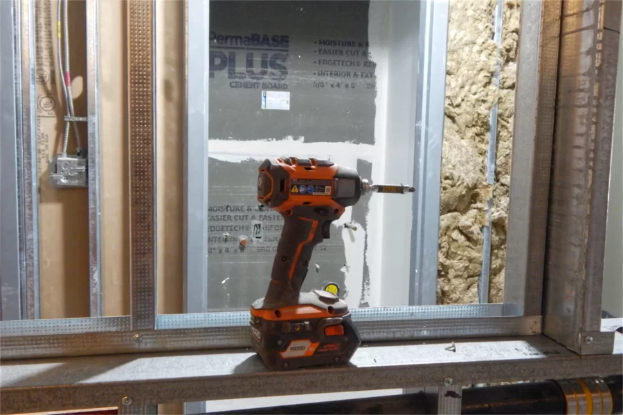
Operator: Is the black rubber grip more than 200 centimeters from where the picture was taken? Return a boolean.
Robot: false
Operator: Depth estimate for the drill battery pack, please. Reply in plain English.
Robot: 69.4 centimeters or so.
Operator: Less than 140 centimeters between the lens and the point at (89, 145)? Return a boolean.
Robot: true
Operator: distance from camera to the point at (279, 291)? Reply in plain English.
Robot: Depth: 69.9 centimeters.
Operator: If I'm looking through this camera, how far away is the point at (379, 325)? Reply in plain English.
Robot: Roughly 79.2 centimeters.
